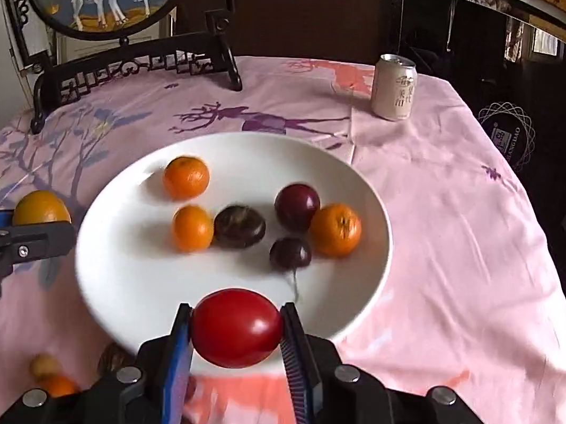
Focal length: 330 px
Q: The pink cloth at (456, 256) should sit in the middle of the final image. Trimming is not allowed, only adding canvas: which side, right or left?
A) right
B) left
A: A
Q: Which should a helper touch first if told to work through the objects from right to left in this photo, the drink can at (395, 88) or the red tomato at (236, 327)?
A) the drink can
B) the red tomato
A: A
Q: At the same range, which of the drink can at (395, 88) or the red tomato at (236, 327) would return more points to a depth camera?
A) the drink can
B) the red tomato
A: A
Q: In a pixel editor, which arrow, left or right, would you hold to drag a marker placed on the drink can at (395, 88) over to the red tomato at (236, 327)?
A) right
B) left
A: B
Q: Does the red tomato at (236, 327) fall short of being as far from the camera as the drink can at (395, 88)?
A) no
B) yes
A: B
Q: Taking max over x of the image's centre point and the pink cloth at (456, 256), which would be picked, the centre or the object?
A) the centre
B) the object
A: B
